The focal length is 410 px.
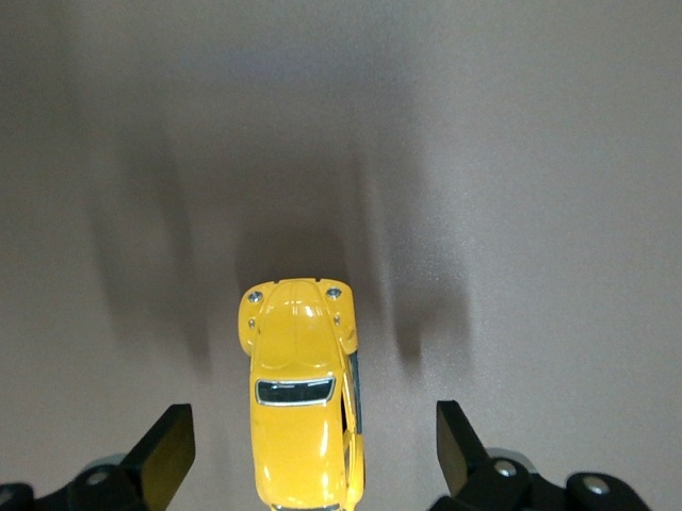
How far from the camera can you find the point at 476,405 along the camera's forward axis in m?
0.180

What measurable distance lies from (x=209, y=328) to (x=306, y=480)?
3.01 inches

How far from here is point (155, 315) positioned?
0.588 ft

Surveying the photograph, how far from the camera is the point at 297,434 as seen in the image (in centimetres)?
13.4

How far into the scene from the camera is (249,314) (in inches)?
5.75

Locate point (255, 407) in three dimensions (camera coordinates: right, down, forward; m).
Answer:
(-0.029, 0.050, 0.136)

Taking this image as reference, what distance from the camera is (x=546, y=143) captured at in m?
0.164

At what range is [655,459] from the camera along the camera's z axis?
0.180 m

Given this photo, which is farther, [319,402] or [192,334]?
[192,334]

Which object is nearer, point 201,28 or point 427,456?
point 201,28

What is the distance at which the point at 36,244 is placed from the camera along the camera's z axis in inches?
6.96

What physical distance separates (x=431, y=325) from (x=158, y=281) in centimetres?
11.9

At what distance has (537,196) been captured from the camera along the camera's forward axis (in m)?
0.167

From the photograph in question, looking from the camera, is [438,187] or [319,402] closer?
[319,402]

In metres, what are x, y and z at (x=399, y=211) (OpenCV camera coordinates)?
(0.023, -0.019, 0.170)

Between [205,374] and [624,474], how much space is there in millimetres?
191

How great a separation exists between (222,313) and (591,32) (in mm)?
187
